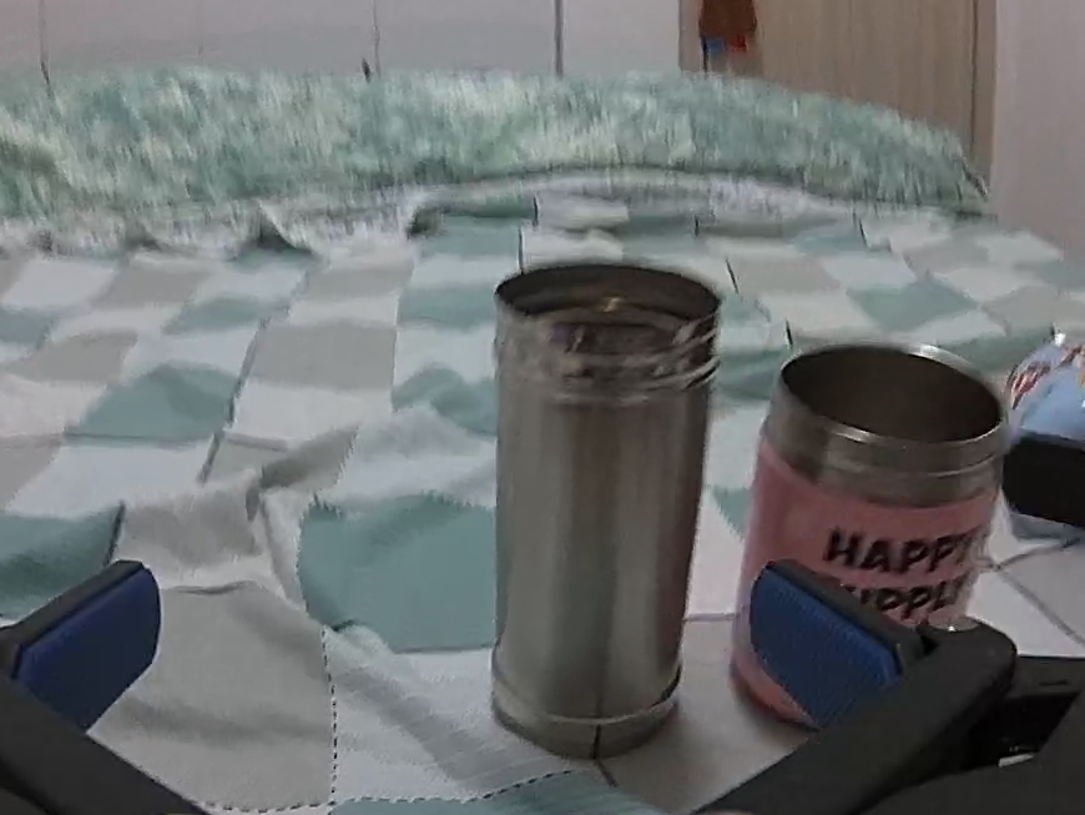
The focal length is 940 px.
If the aim is to nudge the taller steel cup @ (597, 517) so it ends up nearer the pink cup @ (873, 503), should the gripper contact the taller steel cup @ (597, 517) on its right or left side from the camera's perspective? left
Numbering the items starting from the image's left edge, which gets number 1, the pink cup @ (873, 503) or the taller steel cup @ (597, 517)? the taller steel cup
